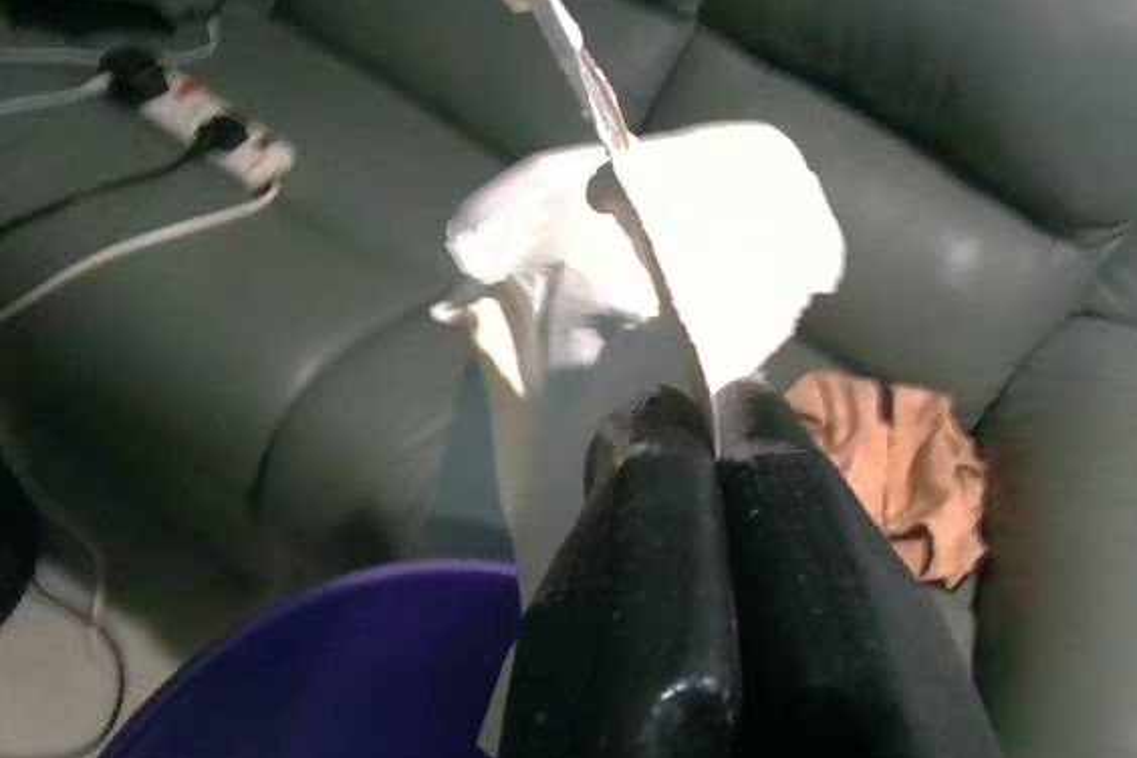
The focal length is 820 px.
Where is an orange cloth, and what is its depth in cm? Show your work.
Position in the image: (896, 462)
Edges: (849, 374), (984, 557)
Apparent size = √((984 - 849)² + (557 - 374)²) = 227 px
Physical size ≈ 20.7 cm
Distance = focal length × physical size / apparent size = 820 × 20.7 / 227 = 74.8 cm
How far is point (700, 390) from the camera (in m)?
0.101
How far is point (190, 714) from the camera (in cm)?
30.2
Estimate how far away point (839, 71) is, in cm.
87.1
